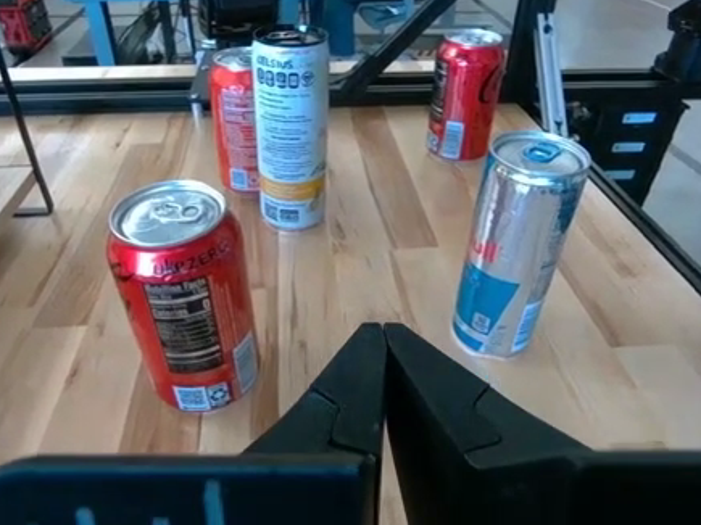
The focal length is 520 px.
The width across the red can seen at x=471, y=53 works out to 6.1 cm.
